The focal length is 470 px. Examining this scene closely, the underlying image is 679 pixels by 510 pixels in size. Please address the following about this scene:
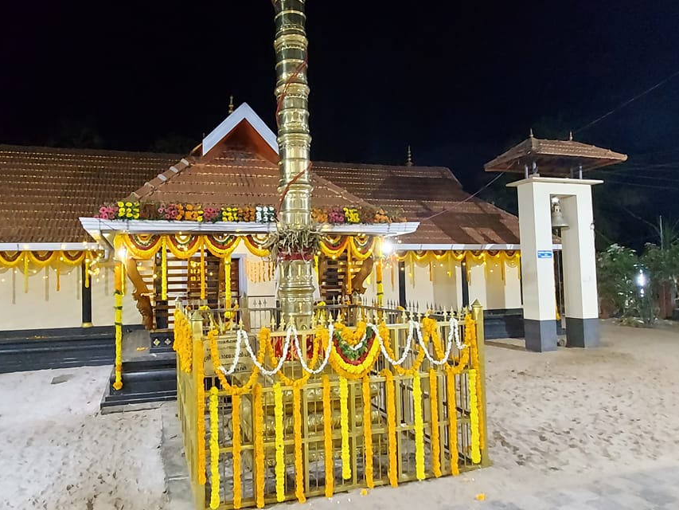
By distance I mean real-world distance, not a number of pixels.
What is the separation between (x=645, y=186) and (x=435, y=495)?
27821 mm

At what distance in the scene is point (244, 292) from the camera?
37.2 feet

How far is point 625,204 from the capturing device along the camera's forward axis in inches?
981

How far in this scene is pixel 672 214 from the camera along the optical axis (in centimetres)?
2932

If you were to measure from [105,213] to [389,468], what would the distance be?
18.2ft

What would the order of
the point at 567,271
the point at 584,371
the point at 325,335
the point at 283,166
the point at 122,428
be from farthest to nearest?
the point at 567,271 > the point at 584,371 > the point at 122,428 > the point at 283,166 > the point at 325,335

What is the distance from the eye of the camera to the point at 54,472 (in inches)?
176

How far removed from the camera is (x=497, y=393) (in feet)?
26.2

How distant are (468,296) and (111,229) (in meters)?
10.9

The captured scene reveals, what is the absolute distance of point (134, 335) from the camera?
1030 centimetres

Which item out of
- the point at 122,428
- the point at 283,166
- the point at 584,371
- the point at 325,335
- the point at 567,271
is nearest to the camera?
the point at 325,335

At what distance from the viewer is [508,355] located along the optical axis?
11.5 metres

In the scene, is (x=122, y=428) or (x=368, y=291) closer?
(x=122, y=428)

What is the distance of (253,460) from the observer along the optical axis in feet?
12.8

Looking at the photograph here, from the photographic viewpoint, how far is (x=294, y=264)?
192 inches

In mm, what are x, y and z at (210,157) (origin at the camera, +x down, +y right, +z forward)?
(-2117, -2811, 9948)

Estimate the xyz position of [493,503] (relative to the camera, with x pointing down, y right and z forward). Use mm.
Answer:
(1999, 1204, 4106)

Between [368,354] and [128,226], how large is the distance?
4.83 metres

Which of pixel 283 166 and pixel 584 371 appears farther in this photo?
pixel 584 371

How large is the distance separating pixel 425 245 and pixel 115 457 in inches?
392

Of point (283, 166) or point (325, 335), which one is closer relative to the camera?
point (325, 335)

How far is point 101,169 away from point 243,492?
11.2 meters

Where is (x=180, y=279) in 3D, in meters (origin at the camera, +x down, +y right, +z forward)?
(0.61, -4.02, 11.43)
